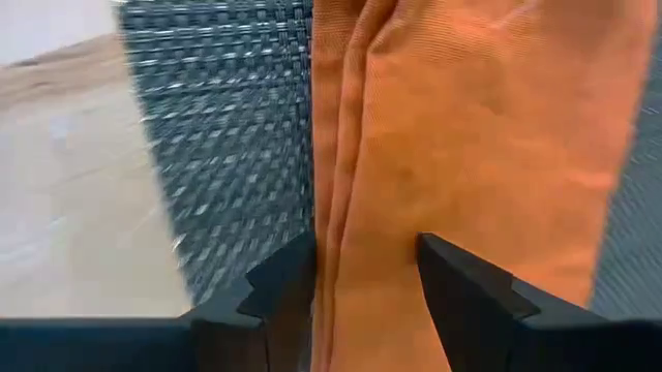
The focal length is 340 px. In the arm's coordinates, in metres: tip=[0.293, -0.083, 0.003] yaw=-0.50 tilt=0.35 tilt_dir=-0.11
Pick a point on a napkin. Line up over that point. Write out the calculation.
Napkin: pixel (371, 238)
Spot straight below the gripper: (364, 247)
Gap right in the picture ≈ 0.000 m
Gap up in the picture ≈ 0.006 m
Picture right, in the arm's axes = (cos(yaw), sin(yaw)) = (cos(-0.50), sin(-0.50)) = (0.878, -0.479)
Picture up, in the arm's axes = (-sin(yaw), cos(yaw)) = (0.479, 0.878)
Move = gap right × picture right + gap up × picture up = 0.000 × (0.878, -0.479) + 0.006 × (0.479, 0.878) = (0.003, 0.005) m
Goal = tip + move = (0.293, -0.083) + (0.003, 0.005) = (0.296, -0.078) m
Length of the move = √(0.003² + 0.005²) = 0.006 m
Lined up before moving (within 0.02 m)? 0.006 < 0.02, so yes
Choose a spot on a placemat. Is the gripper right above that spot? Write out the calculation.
Placemat: pixel (228, 123)
Spot straight below the gripper: (364, 247)
Gap right in the picture ≈ -0.040 m
Gap up in the picture ≈ 0.041 m
Picture right, in the arm's axes = (cos(yaw), sin(yaw)) = (cos(-0.50), sin(-0.50)) = (0.878, -0.479)
Picture up, in the arm's axes = (-sin(yaw), cos(yaw)) = (0.479, 0.878)
Move = gap right × picture right + gap up × picture up = -0.040 × (0.878, -0.479) + 0.041 × (0.479, 0.878) = (-0.015, 0.055) m
Goal = tip + move = (0.293, -0.083) + (-0.015, 0.055) = (0.278, -0.028) m
Length of the move = √((-0.015)² + 0.055²) = 0.057 m
Lined up (within 0.02 m)? 0.057 ≥ 0.02, so no
